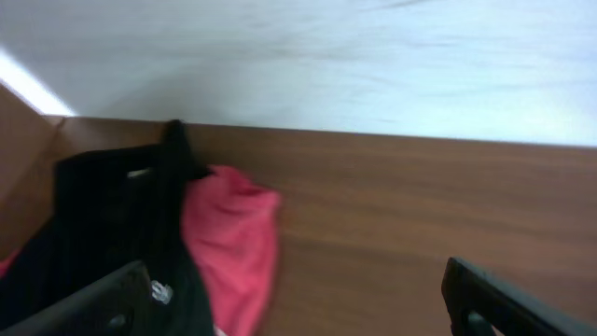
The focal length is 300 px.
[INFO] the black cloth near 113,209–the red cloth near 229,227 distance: 13.5 cm
